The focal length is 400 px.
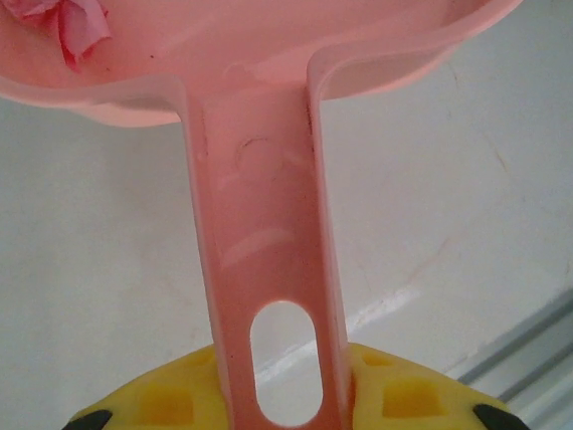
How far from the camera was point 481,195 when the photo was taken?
0.983 ft

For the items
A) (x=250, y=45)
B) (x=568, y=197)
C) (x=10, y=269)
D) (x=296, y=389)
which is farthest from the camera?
(x=568, y=197)

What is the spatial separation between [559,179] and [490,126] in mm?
80

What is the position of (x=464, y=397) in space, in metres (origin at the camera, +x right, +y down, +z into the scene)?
(0.029, 0.030, 0.064)

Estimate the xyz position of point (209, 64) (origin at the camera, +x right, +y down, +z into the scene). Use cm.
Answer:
(-2.2, -4.2, 11.0)

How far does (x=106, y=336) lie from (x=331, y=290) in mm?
187

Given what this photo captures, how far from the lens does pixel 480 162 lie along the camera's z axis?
30.2cm

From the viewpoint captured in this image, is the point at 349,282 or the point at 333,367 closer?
the point at 333,367

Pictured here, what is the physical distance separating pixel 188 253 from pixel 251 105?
0.549 ft

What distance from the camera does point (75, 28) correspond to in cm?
11.1

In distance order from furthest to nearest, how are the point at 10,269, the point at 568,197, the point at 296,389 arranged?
the point at 568,197 > the point at 296,389 > the point at 10,269

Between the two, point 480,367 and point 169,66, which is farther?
point 480,367

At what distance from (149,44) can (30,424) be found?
0.675ft

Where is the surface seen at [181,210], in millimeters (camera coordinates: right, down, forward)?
(-62, -3, 234)

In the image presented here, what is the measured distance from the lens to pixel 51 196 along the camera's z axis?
0.703 feet

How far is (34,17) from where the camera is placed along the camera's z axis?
10.8 cm

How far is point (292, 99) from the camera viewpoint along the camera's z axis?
8.0cm

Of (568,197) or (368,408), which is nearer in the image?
(368,408)

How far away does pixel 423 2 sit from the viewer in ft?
0.35

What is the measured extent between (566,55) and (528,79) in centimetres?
5.1

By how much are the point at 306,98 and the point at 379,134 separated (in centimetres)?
21.0

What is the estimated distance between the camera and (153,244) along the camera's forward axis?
228 millimetres

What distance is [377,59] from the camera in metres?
0.07
